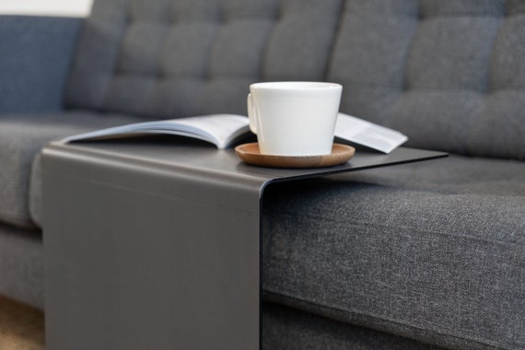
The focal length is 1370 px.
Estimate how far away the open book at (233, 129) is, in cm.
144.0
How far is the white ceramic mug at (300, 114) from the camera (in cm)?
128.8
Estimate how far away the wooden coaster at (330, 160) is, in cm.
129.0
